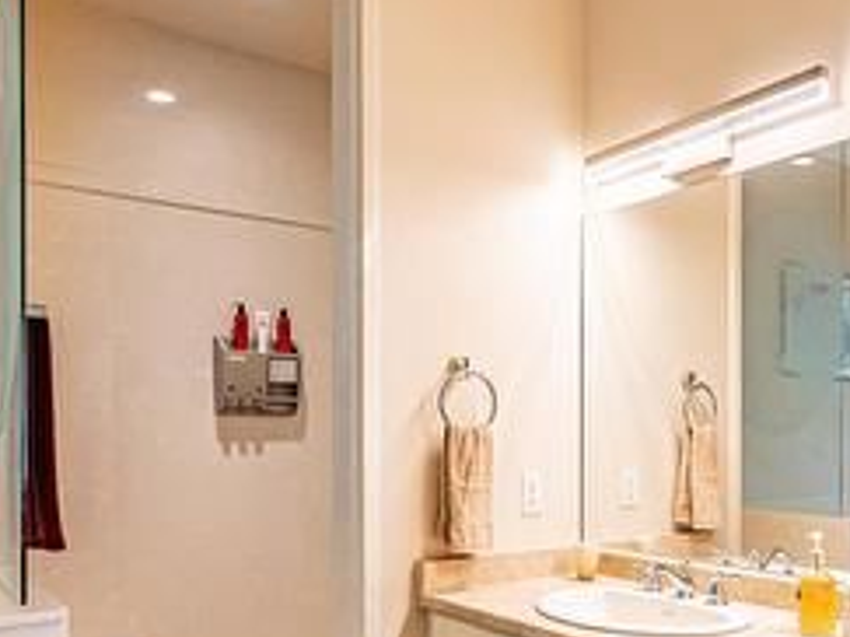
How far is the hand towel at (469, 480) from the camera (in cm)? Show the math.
Edge pixels: (466, 424), (466, 553)
Real span ≈ 33.3 cm
Span in pixels = 553 - 424 = 129 px
Focal length ≈ 860 px
Distance = focal length * real span / span in pixels = 860 * 33.3 / 129 = 222.0 cm
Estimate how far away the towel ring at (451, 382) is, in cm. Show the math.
Edge pixels: (454, 356), (454, 424)
Real span ≈ 18.2 cm
Span in pixels = 424 - 356 = 68 px
Distance = focal length * real span / span in pixels = 860 * 18.2 / 68 = 230.2 cm
